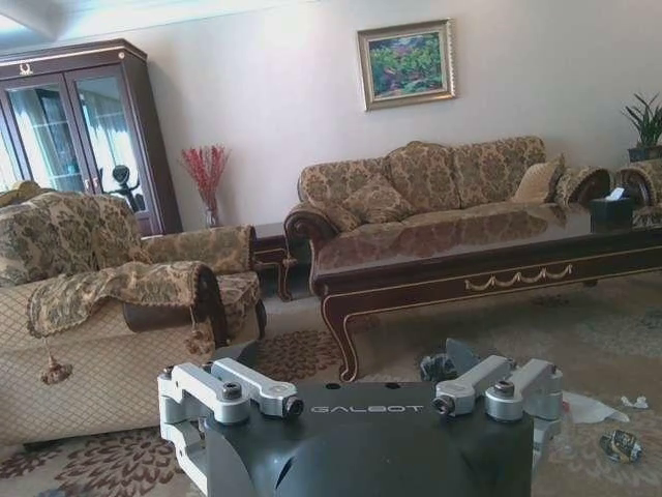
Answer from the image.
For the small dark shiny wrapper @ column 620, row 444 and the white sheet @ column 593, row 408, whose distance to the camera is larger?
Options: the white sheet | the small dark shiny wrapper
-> the white sheet
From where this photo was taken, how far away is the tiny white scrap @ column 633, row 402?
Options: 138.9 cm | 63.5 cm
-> 138.9 cm
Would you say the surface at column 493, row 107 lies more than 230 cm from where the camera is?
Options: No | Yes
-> Yes
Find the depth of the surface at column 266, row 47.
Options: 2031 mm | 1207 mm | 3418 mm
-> 3418 mm
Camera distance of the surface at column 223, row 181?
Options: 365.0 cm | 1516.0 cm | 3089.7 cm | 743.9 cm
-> 365.0 cm
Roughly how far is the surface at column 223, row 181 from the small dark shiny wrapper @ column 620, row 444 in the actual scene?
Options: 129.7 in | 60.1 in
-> 129.7 in
